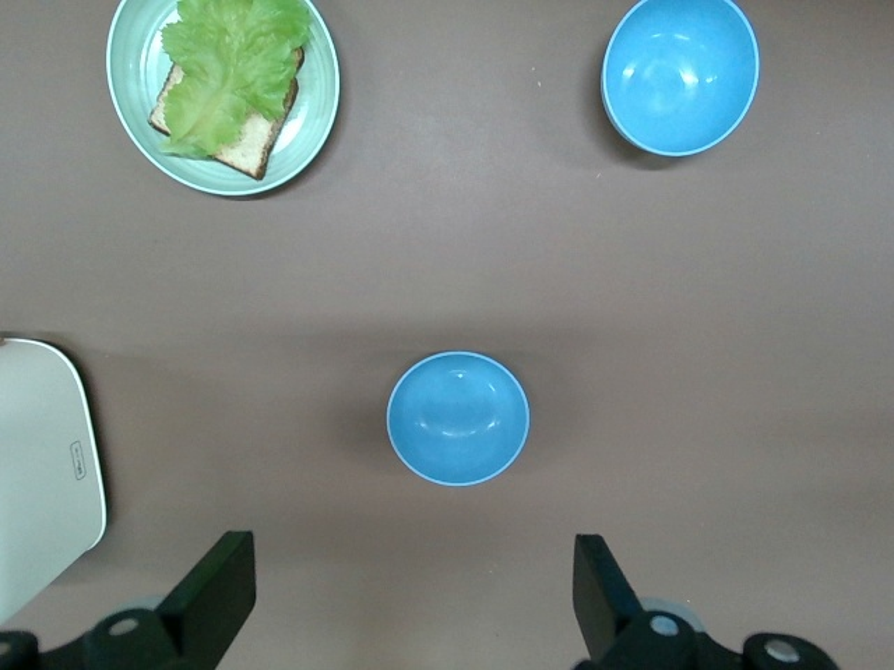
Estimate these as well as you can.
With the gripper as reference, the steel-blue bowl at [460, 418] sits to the right.
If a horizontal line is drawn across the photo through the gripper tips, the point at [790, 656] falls below it.
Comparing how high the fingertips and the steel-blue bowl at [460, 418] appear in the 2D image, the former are lower.
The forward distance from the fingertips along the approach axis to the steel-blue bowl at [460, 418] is 0.388 m.
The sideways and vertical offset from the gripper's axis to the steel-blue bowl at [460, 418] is 0.019 m to the right and 0.051 m down.
